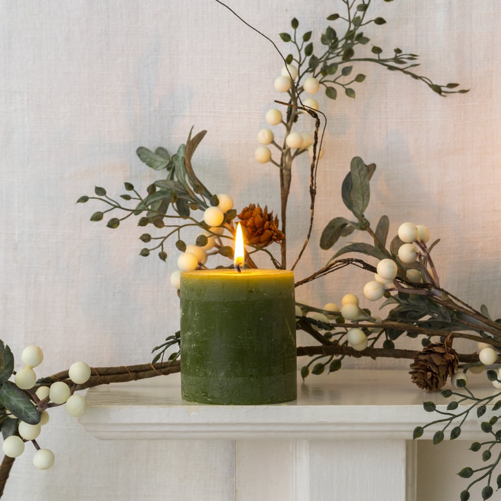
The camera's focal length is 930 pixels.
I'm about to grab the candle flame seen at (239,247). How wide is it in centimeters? 0.6cm
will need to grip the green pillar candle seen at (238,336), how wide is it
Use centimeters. 8.0cm
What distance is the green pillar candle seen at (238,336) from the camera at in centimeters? 65.7cm
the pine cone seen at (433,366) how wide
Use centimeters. 3.8cm
